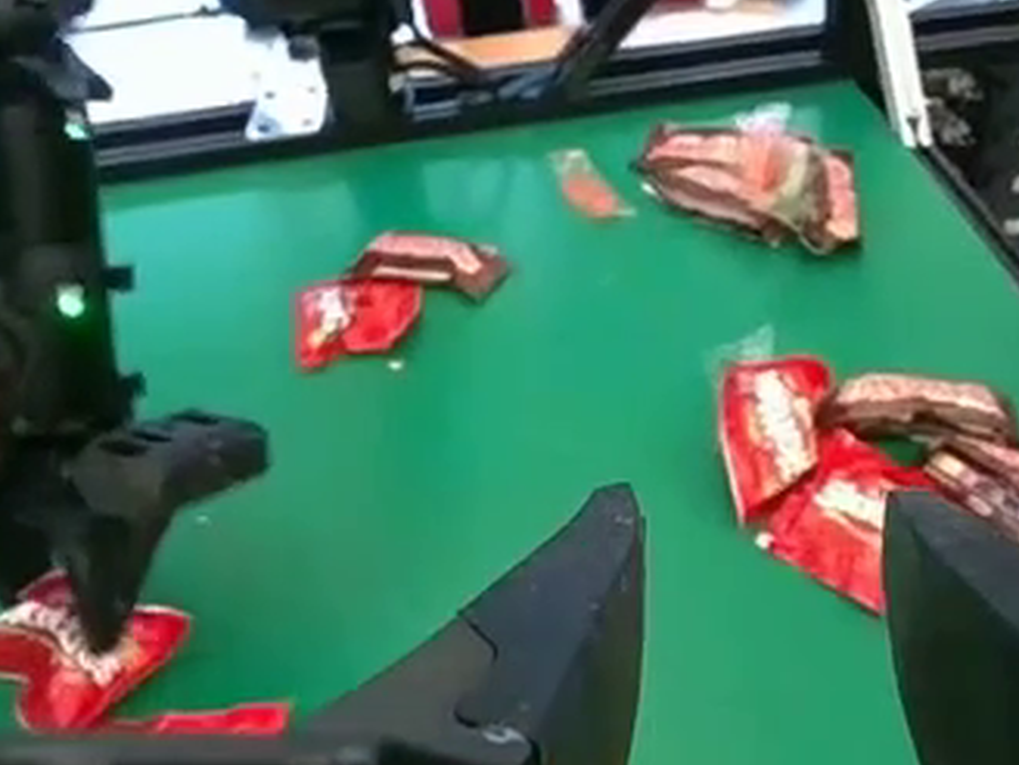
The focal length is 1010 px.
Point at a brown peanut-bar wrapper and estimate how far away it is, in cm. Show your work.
Position in the image: (427, 259)
Edges: (365, 249), (506, 277)
Span in the image = √((506 - 365)² + (277 - 249)²) = 144 px
Actual span ≈ 8.3 cm
Depth = focal length × actual span / span in the image = 1010 × 8.3 / 144 = 58.2 cm
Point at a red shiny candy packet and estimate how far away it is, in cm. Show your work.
Position in the image: (772, 390)
Edges: (719, 440), (815, 440)
Span in the image = 815 - 719 = 96 px
Actual span ≈ 4.2 cm
Depth = focal length × actual span / span in the image = 1010 × 4.2 / 96 = 44.2 cm
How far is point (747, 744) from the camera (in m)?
0.36
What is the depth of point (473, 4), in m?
1.05
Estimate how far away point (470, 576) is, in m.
0.43
